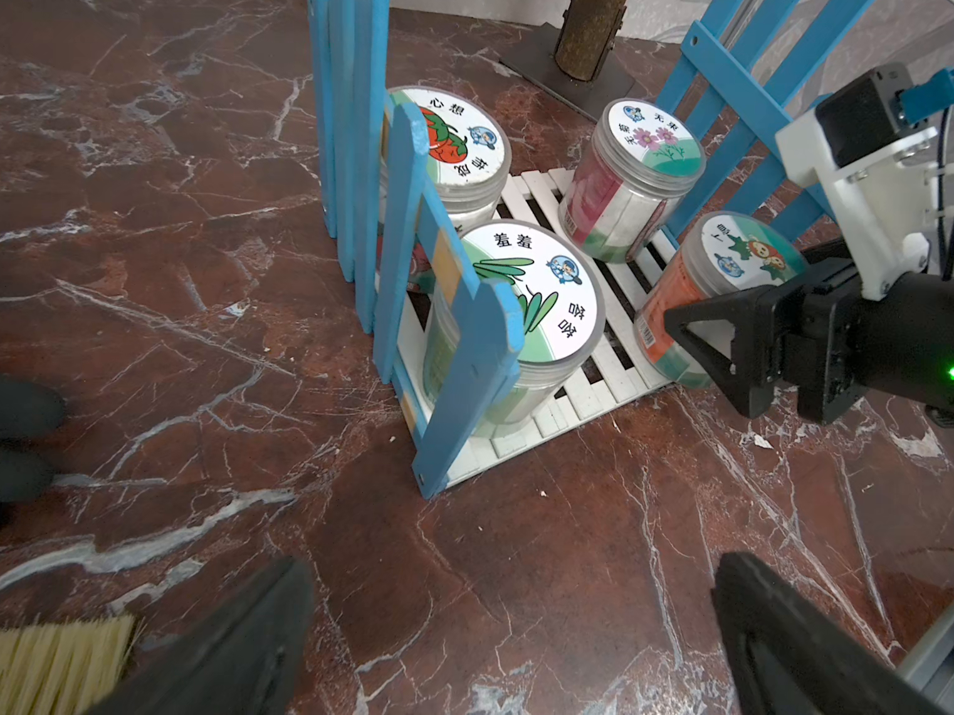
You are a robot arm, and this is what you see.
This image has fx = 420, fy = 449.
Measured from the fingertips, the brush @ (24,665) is 0.210 metres away.
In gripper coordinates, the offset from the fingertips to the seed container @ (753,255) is 0.152 metres right, 0.011 metres up and 0.196 metres forward.
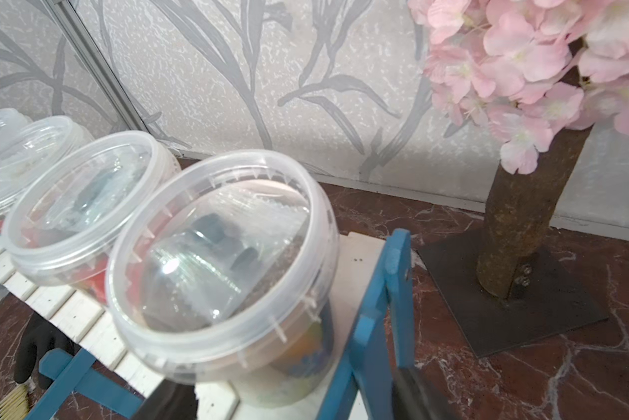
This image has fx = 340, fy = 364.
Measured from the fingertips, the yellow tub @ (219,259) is 0.039 metres away.
